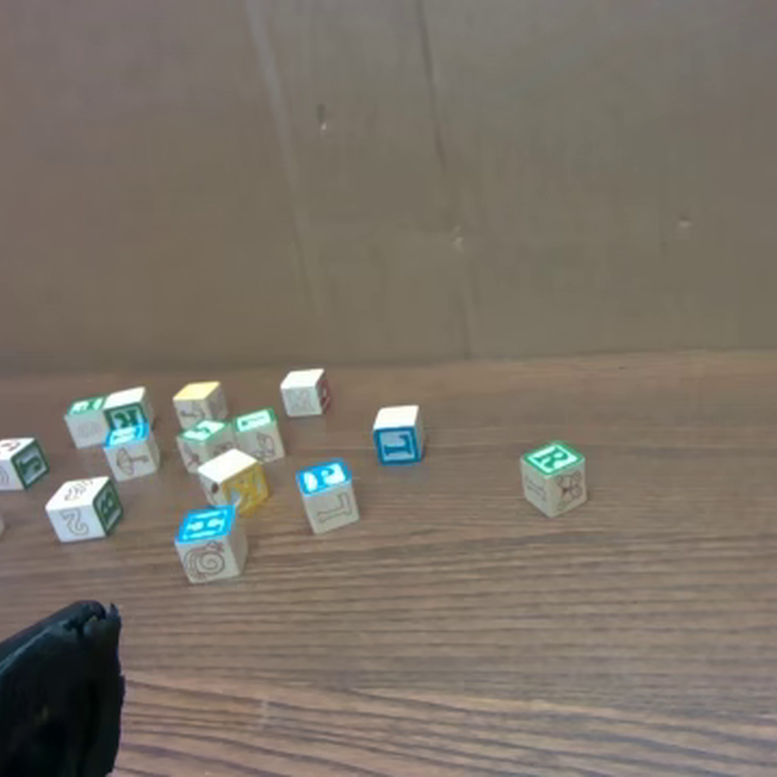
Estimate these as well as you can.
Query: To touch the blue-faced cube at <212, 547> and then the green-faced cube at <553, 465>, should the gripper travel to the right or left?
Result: Right.
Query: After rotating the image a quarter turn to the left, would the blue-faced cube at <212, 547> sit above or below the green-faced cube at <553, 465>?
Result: Below.
